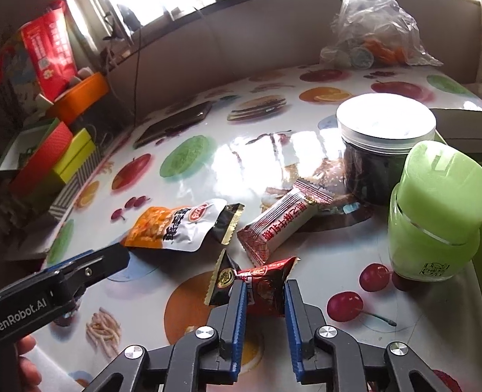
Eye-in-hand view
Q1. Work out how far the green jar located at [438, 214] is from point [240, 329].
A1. 9.1 cm.

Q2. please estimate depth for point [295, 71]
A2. 44.4 cm.

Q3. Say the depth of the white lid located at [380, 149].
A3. 11.6 cm.

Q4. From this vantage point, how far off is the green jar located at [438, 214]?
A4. 6.8 cm.

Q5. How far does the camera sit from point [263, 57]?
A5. 50.6 cm.

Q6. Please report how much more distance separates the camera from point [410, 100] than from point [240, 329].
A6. 4.9 cm.

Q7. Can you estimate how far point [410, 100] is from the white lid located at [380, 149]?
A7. 6.3 cm.

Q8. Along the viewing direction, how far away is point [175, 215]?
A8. 19.6 cm.

